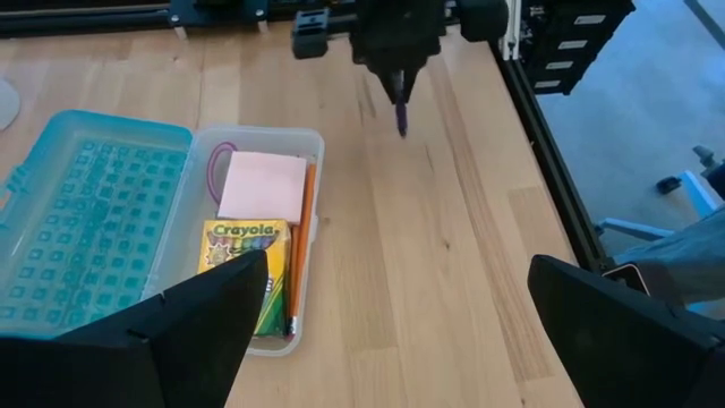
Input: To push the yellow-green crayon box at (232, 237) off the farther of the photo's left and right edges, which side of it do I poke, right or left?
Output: left
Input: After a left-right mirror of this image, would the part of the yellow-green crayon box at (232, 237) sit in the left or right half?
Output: right
